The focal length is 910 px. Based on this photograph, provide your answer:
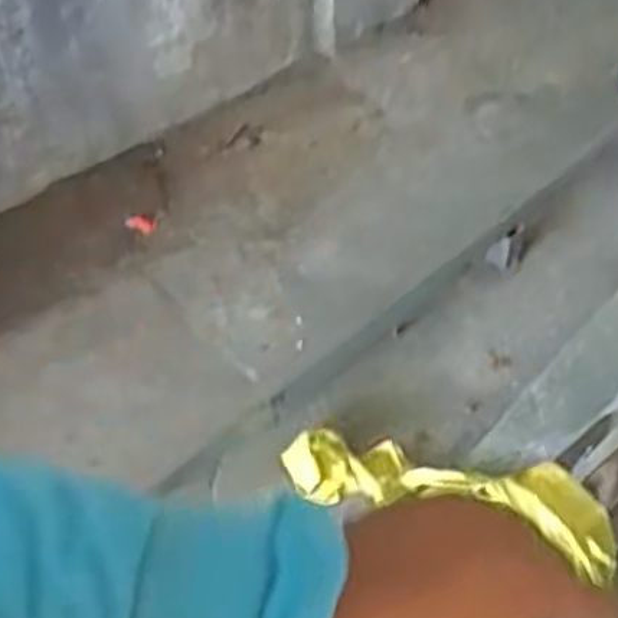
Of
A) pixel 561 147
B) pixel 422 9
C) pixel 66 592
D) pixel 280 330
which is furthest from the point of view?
pixel 422 9

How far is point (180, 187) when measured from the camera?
1930 millimetres

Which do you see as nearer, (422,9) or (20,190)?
(20,190)

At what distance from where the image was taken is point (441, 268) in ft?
5.176

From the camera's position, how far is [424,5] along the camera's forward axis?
226.8cm

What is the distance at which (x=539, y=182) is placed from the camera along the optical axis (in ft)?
5.241

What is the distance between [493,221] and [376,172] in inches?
16.32

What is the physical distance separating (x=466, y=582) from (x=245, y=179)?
1.676 m

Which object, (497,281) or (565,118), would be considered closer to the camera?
(497,281)

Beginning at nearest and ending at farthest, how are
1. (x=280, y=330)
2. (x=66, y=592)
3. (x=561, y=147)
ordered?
(x=66, y=592) → (x=280, y=330) → (x=561, y=147)

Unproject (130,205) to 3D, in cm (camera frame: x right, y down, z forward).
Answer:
(-35.0, -20.5, 180.0)

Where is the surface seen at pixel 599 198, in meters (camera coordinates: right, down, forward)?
(0.576, -0.220, 1.769)

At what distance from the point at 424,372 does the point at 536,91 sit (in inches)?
26.92

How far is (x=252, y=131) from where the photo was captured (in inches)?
78.60

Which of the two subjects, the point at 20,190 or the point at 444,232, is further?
the point at 20,190

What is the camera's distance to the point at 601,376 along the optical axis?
4.687 feet

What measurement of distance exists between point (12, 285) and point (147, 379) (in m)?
0.397

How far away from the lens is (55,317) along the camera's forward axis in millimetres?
1644

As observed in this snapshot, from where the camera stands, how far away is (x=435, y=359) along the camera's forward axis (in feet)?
5.139

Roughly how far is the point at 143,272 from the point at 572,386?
754mm

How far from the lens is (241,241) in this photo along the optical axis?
1.755 metres

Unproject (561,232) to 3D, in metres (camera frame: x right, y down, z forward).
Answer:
(0.460, -0.140, 1.635)

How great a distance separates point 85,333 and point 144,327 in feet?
0.351
